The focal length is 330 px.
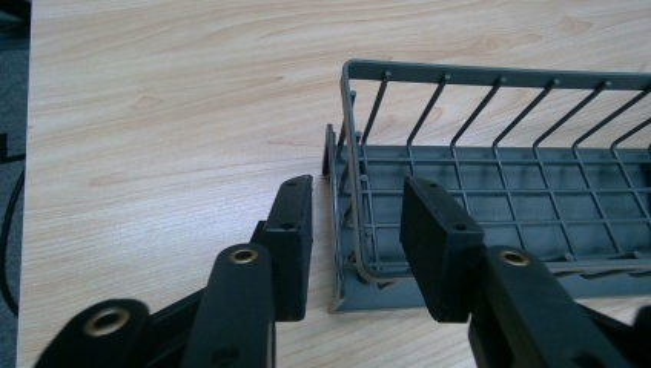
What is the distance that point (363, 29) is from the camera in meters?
0.302

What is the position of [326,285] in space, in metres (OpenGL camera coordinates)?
(0.000, -0.061, -0.201)

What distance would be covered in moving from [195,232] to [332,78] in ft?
0.523

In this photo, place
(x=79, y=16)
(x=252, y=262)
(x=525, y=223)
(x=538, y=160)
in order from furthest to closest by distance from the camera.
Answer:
(x=79, y=16) > (x=538, y=160) > (x=525, y=223) > (x=252, y=262)

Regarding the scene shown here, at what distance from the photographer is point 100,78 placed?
248 millimetres

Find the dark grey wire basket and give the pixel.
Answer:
[492, 184]

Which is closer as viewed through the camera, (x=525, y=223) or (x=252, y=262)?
(x=252, y=262)

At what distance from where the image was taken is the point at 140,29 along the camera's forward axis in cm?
27.3

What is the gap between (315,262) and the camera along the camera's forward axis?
206 mm

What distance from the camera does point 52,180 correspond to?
0.689 feet

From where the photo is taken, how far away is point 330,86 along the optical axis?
0.269 metres

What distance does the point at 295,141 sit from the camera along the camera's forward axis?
24.2 cm

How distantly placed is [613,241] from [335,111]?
0.216 meters

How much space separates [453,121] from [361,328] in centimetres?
17.4

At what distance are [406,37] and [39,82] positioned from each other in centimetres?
29.5

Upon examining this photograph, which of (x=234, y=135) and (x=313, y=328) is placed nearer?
(x=313, y=328)

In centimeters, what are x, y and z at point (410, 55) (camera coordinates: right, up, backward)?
(7.5, 11.4, -29.4)

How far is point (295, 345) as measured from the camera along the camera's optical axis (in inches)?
7.30
